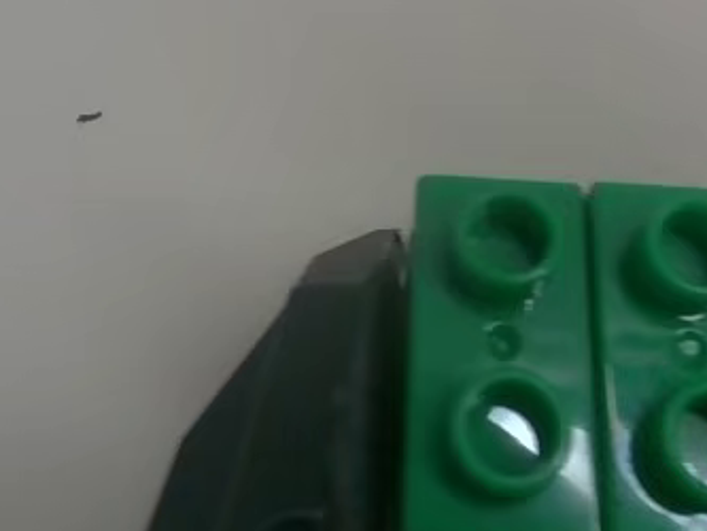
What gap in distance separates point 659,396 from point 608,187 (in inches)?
0.79

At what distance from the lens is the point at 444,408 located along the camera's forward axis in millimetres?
73

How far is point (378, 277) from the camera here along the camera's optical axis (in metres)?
0.083

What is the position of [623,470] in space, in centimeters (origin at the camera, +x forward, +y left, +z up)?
(6.9, -2.3, -1.7)

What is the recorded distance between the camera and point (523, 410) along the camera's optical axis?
0.235 feet

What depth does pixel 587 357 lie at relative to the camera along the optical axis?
7.4cm

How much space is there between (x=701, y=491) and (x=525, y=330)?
0.065 ft

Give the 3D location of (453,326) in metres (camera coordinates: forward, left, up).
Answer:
(0.075, -0.009, -0.005)

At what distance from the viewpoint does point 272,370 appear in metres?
0.071

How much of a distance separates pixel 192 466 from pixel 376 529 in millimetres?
18

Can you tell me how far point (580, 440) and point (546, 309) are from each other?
0.012 m

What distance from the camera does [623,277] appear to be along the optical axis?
75 mm

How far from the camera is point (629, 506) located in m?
0.069

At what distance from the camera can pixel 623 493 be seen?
69 mm

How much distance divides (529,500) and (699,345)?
0.067ft

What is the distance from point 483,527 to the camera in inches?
2.72

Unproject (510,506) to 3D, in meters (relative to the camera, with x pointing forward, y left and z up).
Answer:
(0.069, -0.013, -0.020)
